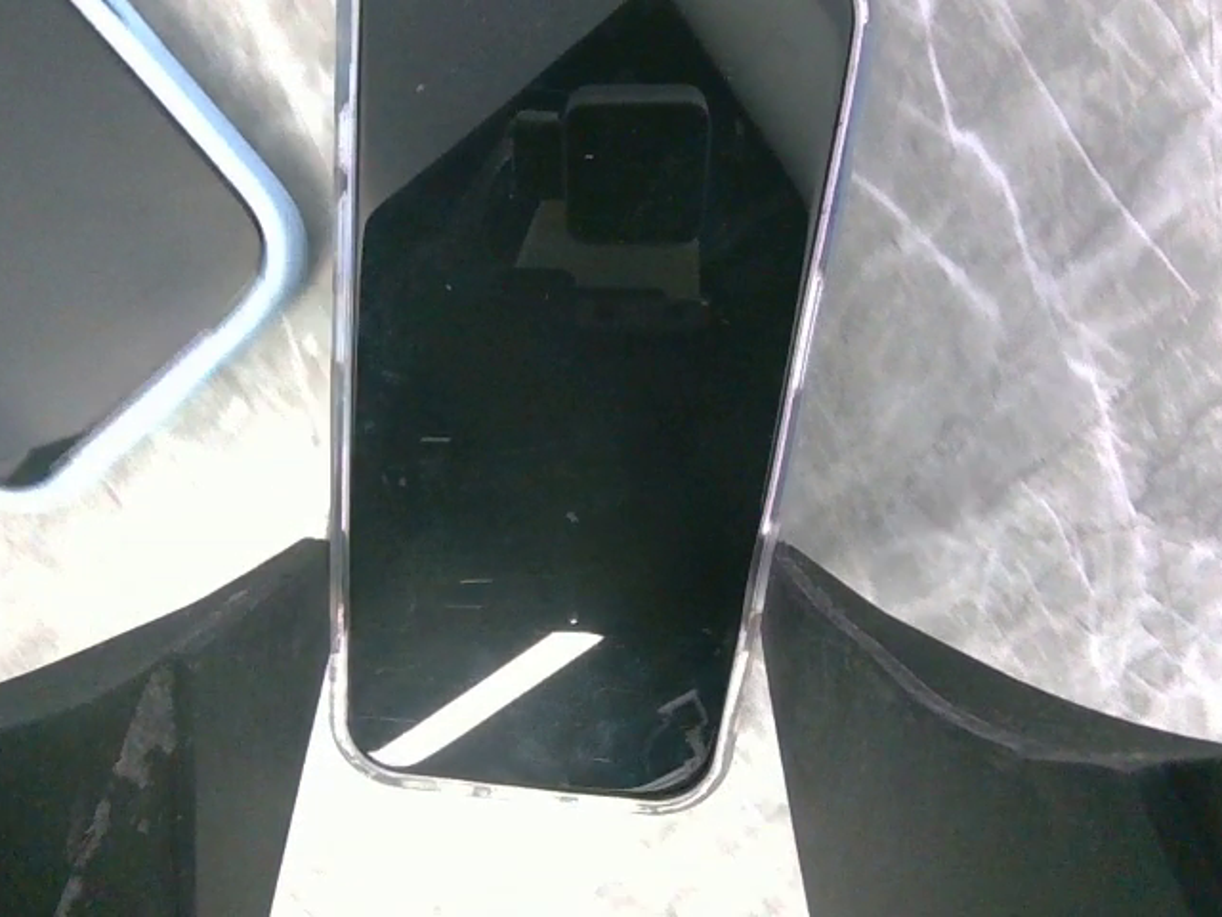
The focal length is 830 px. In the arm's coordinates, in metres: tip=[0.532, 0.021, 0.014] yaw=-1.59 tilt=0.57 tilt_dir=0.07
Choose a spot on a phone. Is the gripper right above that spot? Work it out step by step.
Phone: pixel (589, 148)
Going straight down, the gripper lands at: (546, 558)
Error right in the image ≈ 0.009 m
Error up in the image ≈ 0.068 m
Image right, in the arm's axes = (cos(yaw), sin(yaw)) = (cos(-1.59), sin(-1.59)) = (-0.019, -1.000)
Image up, in the arm's axes = (-sin(yaw), cos(yaw)) = (1.000, -0.019)
Move = error right × image right + error up × image up = 0.009 × (-0.019, -1.000) + 0.068 × (1.000, -0.019) = (0.068, -0.010) m
Target = tip + move = (0.532, 0.021) + (0.068, -0.010) = (0.600, 0.011) m
Distance to move = √(0.068² + (-0.010)²) = 0.069 m
Lined up (within 0.02 m)? 0.069 ≥ 0.02, so no
